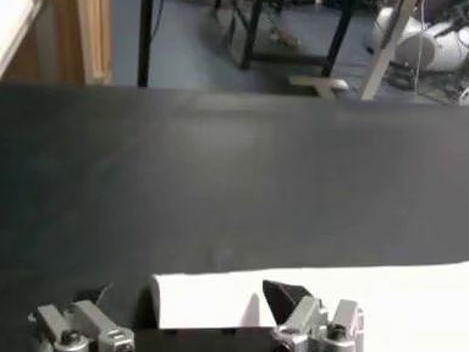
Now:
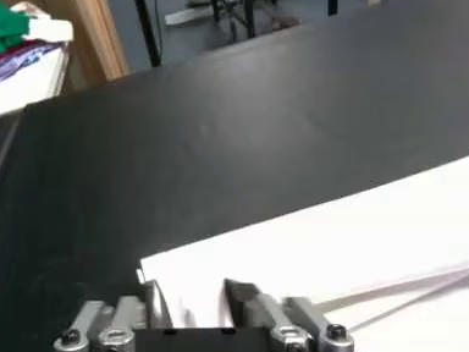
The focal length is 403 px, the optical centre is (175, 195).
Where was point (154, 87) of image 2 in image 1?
[149, 125]
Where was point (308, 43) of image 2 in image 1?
[379, 136]
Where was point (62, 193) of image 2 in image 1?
out of view
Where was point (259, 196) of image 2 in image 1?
out of view
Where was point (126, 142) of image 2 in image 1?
[82, 231]
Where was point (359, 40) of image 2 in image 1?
[450, 163]
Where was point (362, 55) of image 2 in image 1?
[459, 194]
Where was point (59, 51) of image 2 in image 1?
out of view
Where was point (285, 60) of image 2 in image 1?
[348, 156]
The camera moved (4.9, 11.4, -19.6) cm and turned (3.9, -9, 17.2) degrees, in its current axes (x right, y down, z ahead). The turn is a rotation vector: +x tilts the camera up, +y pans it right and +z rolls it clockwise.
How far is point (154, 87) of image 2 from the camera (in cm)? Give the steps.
Same point in image 1: (149, 125)
Lens distortion: small
Corrected for the turn = (149, 125) rotated by (-3.9, 9, -17.2) degrees = (196, 154)
Disparity in y = 154 - 87 = 67 px
Pixels from centre = 154 - 195 = -41 px
Depth = (focal length * move down - pixels from centre * move ahead) / disparity = (403 * 11.4 - (-41) * (-19.6)) / 67 = (4594.2 - 803.6) / 67 = 3790.6 / 67 = 56.6 cm
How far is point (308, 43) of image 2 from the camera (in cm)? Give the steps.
Same point in image 1: (379, 136)
Lens distortion: small
Corrected for the turn = (379, 136) rotated by (-3.9, 9, -17.2) degrees = (436, 87)
Disparity in x = 436 - 308 = 128 px
Pixels from centre = 436 - 175 = 261 px
Depth = (focal length * move right - pixels from centre * move ahead) / disparity = (403 * 4.9 - 261 * (-19.6)) / 128 = (1974.7 - (-5115.6)) / 128 = 7090.3 / 128 = 55.4 cm
